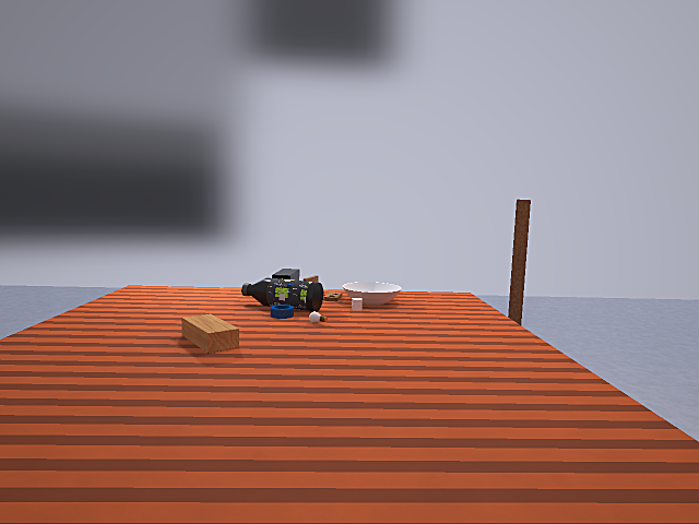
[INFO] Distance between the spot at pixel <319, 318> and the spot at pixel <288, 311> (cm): 8.0
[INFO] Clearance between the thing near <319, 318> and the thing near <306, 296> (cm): 6.6
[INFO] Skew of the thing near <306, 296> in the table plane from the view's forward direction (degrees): 71
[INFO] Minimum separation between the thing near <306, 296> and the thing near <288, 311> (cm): 1.9
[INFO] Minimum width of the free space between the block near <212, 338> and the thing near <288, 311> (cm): 14.8
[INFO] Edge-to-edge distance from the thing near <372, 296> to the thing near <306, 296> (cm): 6.7
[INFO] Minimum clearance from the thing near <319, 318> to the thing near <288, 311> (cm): 5.3
